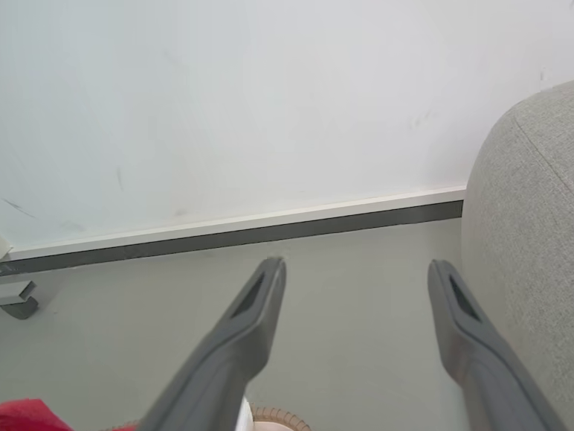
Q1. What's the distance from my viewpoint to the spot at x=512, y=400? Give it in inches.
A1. 2.2 in

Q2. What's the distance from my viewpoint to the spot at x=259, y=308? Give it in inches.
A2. 3.5 in

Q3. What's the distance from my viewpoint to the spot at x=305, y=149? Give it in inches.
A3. 26.1 in

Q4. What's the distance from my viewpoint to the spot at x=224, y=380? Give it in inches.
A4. 2.9 in

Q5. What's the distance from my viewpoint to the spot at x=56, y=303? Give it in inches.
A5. 33.9 in

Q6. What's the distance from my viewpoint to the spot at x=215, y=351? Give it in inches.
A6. 3.1 in

